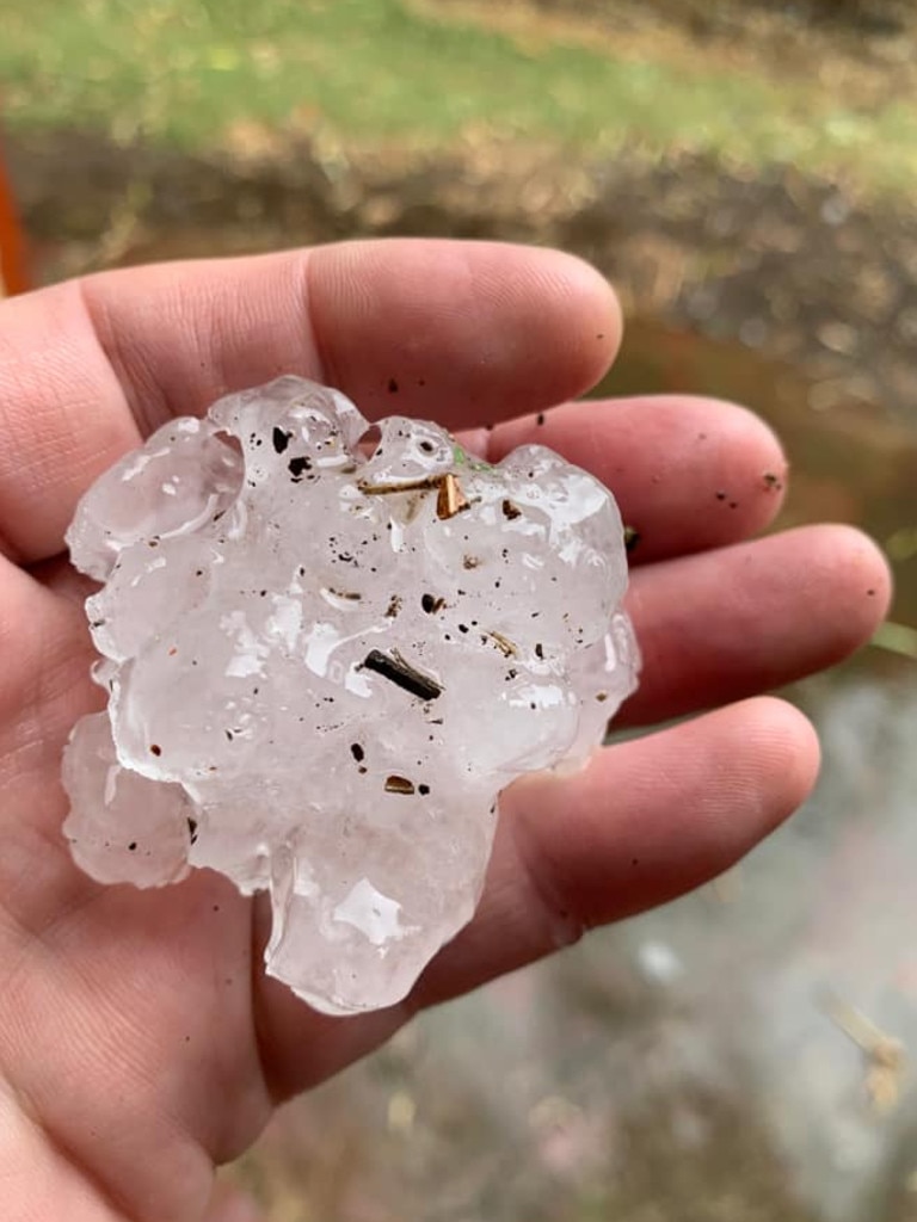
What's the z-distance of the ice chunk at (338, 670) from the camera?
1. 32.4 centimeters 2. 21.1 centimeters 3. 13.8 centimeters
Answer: 2
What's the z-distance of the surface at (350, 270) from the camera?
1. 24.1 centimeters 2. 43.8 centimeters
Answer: 1
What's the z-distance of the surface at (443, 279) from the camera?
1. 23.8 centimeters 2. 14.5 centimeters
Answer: 1
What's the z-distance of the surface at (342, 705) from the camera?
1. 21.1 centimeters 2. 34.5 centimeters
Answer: 1
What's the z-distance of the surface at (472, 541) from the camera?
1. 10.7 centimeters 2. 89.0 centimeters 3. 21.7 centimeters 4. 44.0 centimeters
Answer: 3
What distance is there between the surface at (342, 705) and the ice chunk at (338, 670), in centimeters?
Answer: 0.4 centimeters
